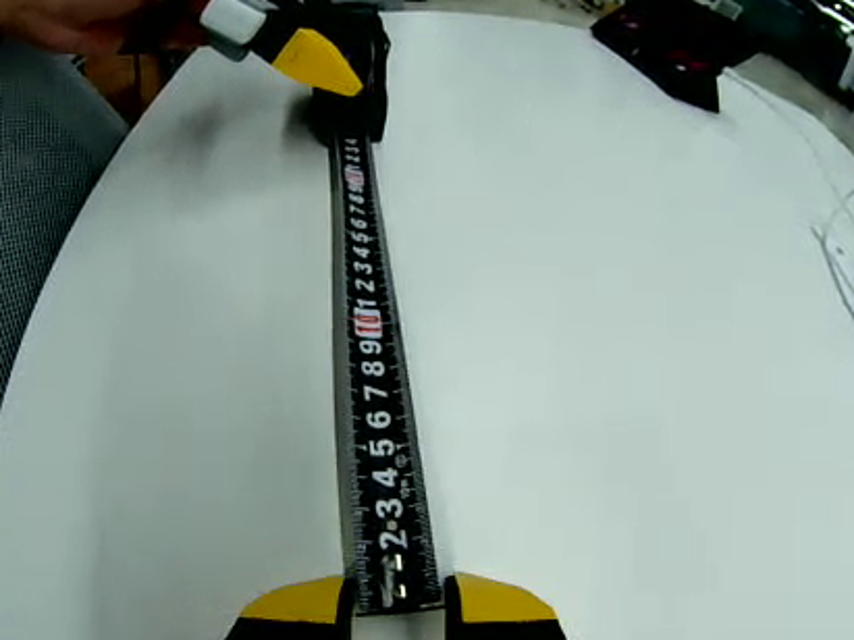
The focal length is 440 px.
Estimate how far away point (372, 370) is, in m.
0.16
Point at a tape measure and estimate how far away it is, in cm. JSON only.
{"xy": [385, 510], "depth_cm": 12.8}
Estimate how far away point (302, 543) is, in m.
0.13
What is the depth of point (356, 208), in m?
0.20
